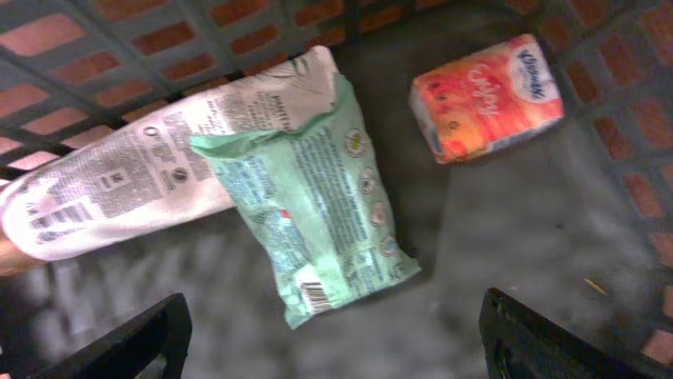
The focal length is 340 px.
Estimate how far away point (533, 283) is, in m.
0.202
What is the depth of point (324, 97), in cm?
18.7
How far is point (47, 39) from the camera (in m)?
0.126
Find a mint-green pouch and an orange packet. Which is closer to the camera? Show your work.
Mint-green pouch: pixel (298, 177), depth ≈ 14.5 cm
Orange packet: pixel (485, 100), depth ≈ 18.7 cm
Depths: 14.5 < 18.7
Closer to the camera: mint-green pouch
